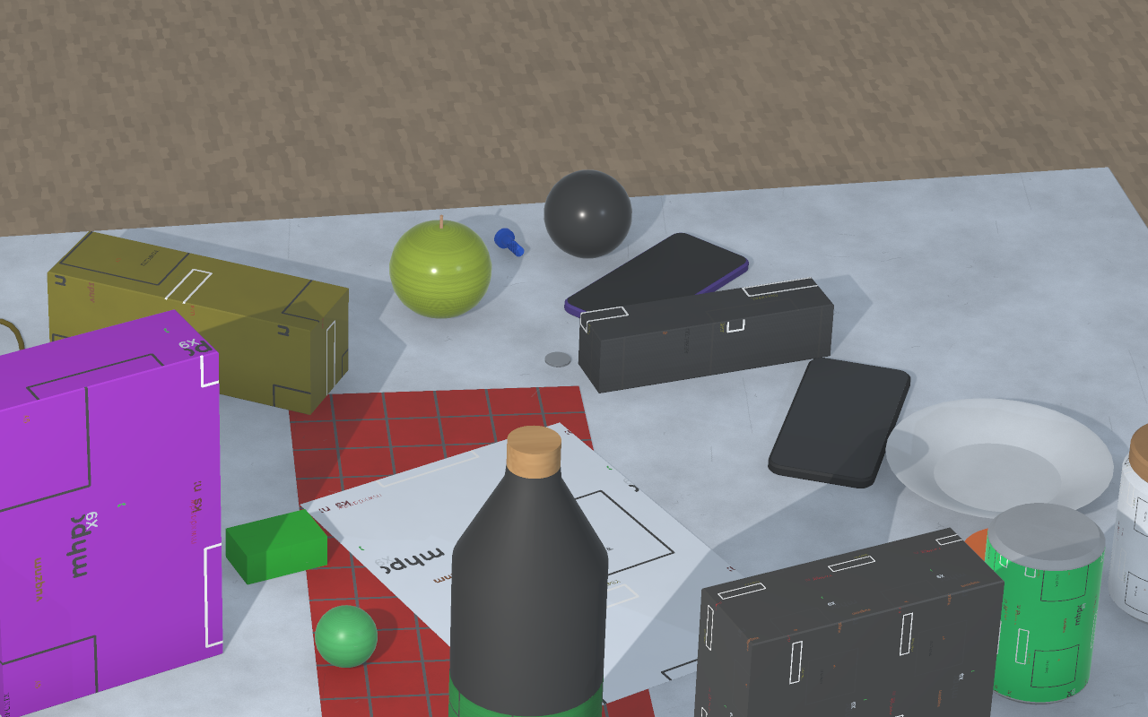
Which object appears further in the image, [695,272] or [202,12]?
[202,12]

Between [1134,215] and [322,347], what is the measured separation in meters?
0.690

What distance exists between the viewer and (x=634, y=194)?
5.015 metres

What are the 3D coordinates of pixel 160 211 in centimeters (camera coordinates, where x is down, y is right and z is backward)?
(-18.2, -51.2, -493.4)

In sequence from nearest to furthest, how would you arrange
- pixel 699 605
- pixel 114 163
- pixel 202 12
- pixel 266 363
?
pixel 699 605, pixel 266 363, pixel 114 163, pixel 202 12

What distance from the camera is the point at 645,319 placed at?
2.840 m

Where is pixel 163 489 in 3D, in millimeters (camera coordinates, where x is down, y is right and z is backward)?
(81, -253, -2457)

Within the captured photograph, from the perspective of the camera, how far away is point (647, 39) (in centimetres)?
539.2

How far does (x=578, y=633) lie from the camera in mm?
2219

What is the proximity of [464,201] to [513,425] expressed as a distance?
2206 millimetres

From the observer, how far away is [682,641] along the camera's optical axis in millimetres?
2573

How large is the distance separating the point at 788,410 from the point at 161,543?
53.4 centimetres

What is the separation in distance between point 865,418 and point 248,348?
436mm

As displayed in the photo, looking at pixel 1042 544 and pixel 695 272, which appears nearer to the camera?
pixel 1042 544

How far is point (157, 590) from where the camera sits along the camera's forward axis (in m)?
2.491

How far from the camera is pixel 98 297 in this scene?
2.812 m

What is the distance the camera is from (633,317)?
2.842m
